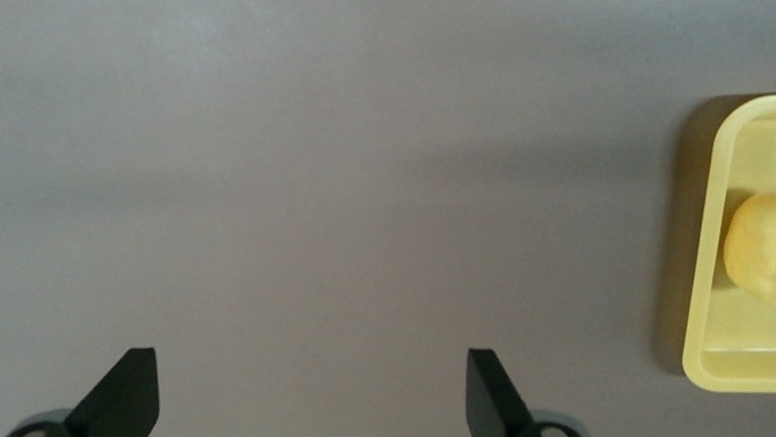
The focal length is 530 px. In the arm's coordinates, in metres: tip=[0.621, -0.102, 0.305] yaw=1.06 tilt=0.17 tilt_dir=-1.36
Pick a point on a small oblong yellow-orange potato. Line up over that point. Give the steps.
Small oblong yellow-orange potato: pixel (750, 240)
Going straight down, the gripper lands at: (379, 185)
Gap right in the picture ≈ 0.296 m
Gap up in the picture ≈ -0.038 m
Picture right, in the arm's axes = (cos(yaw), sin(yaw)) = (cos(1.06), sin(1.06)) = (0.489, 0.872)
Picture up, in the arm's axes = (-sin(yaw), cos(yaw)) = (-0.872, 0.489)
Move = gap right × picture right + gap up × picture up = 0.296 × (0.489, 0.872) + (-0.038) × (-0.872, 0.489) = (0.178, 0.240) m
Goal = tip + move = (0.621, -0.102) + (0.178, 0.240) = (0.799, 0.138) m
Length of the move = √(0.178² + 0.240²) = 0.299 m
Lined up already (within 0.02 m)? 0.299 ≥ 0.02, so no
